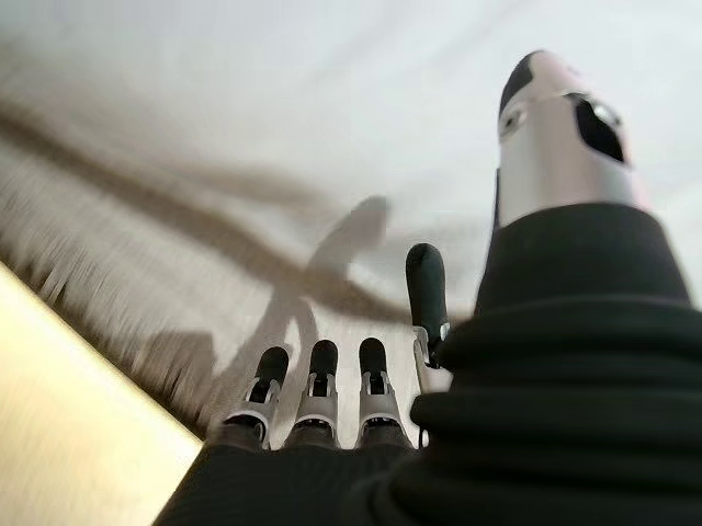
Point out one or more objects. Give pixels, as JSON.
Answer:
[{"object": "white cloth", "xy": [219, 164]}]

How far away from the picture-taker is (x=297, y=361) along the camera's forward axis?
21.8 cm

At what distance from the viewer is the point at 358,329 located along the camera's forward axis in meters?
0.218

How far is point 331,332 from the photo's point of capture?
0.717 ft
